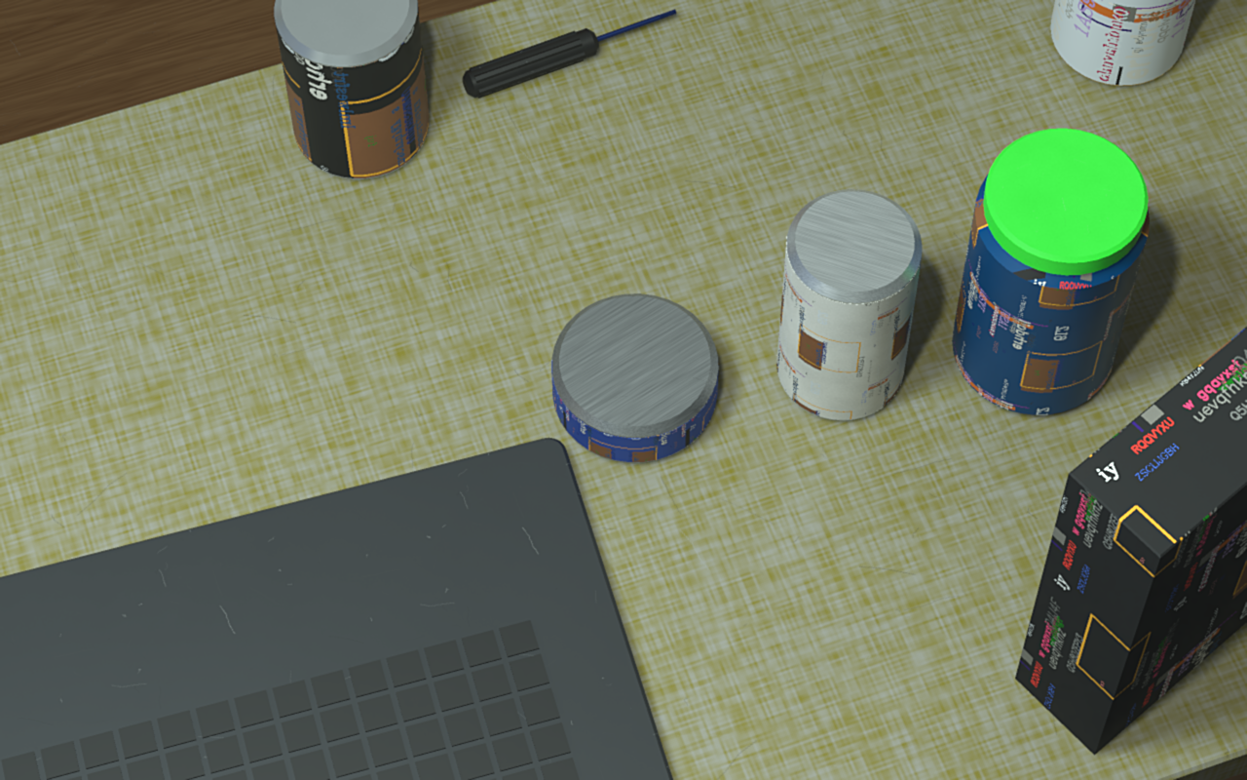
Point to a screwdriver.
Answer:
(540, 59)

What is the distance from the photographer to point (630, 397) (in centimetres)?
151.3

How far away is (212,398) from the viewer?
1.554 metres

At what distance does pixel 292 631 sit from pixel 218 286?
0.703 ft

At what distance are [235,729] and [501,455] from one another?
19.6 centimetres

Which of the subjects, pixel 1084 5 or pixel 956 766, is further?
pixel 1084 5

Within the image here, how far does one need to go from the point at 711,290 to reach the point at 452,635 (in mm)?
245

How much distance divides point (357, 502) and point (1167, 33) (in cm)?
50.5

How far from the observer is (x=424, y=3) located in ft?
8.748

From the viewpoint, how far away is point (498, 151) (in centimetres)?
163.1

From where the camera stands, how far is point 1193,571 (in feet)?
4.367

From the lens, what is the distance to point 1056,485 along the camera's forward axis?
1.527m

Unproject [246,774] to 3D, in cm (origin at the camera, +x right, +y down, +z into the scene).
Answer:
(-18.0, 18.4, 143.5)

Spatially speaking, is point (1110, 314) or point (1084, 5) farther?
point (1084, 5)

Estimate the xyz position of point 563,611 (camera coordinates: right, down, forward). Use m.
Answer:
(-0.030, 0.109, 1.478)

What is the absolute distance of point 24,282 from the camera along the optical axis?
1590mm

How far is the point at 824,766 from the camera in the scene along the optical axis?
4.755 ft

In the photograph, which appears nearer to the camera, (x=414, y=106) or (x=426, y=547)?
(x=426, y=547)
